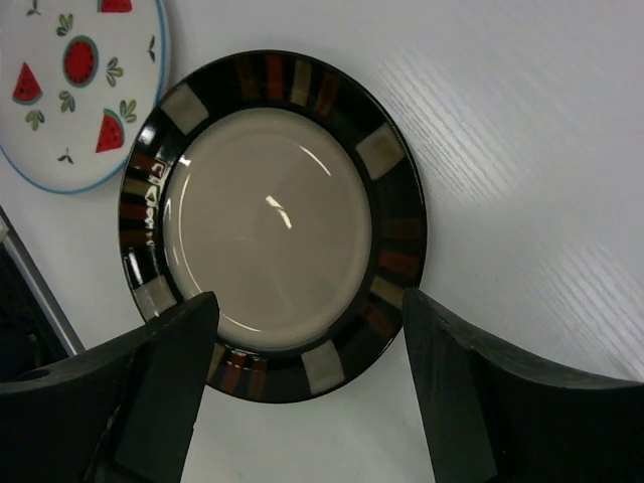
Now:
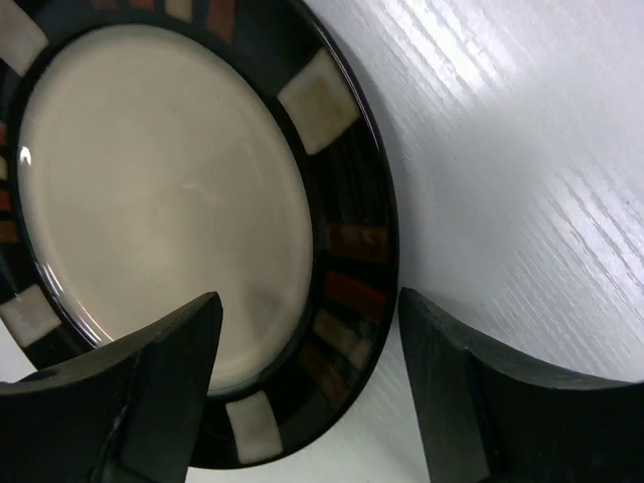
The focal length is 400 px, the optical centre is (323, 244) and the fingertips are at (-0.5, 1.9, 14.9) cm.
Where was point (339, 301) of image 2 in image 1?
[389, 268]
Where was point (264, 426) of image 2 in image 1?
[329, 365]
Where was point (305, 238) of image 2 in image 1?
[366, 235]
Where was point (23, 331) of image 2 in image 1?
[148, 308]
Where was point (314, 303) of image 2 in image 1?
[372, 273]
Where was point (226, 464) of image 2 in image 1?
[300, 397]
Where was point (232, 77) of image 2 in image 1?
[327, 137]
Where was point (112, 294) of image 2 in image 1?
[220, 281]
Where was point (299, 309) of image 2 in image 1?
[358, 280]
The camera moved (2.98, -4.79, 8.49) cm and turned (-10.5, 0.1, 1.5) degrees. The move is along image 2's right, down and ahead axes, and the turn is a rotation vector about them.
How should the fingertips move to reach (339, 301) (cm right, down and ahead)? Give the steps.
In image 1: (389, 268)
Lens distortion: small
Without the rotation = (389, 268) rotated by (10.5, -0.1, -1.5) degrees = (388, 193)
Parallax in y = 193 - 301 = -108 px
Pixels from centre = 193 - 244 = -51 px
Depth = (focal length · move down - pixels from centre · move ahead) / parallax = (400 · (-4.79) - (-51) · 8.49) / (-108) = (-1916 - (-432.99)) / (-108) = -1483.01 / (-108) = 13.7 cm
Right of the camera = (x - centre x) · depth / focal length = (339 - 323) · 13.7 / 400 = 0.5 cm
Down from the camera = (y - centre y) · depth / focal length = (301 - 244) · 13.7 / 400 = 2.0 cm
From the fingertips = (right, down, depth) - fingertips = (0.5, 2.0, 13.7) - (-0.5, 1.9, 14.9) = (1.0, 0.1, -1.2) cm
Between the fingers? yes
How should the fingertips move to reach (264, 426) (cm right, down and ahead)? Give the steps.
In image 1: (329, 365)
Lens distortion: small
Without the rotation = (329, 365) rotated by (10.5, -0.1, -1.5) degrees = (330, 288)
Parallax in y = 288 - 426 = -138 px
Pixels from centre = 288 - 244 = 44 px
Depth = (focal length · move down - pixels from centre · move ahead) / parallax = (400 · (-4.79) - 44 · 8.49) / (-138) = (-1916 - 373.56) / (-138) = -2289.56 / (-138) = 16.6 cm
Right of the camera = (x - centre x) · depth / focal length = (264 - 323) · 16.6 / 400 = -2.4 cm
Down from the camera = (y - centre y) · depth / focal length = (426 - 244) · 16.6 / 400 = 7.6 cm
From the fingertips = (right, down, depth) - fingertips = (-2.4, 7.6, 16.6) - (-0.5, 1.9, 14.9) = (-1.9, 5.7, 1.7) cm
Between the fingers? no
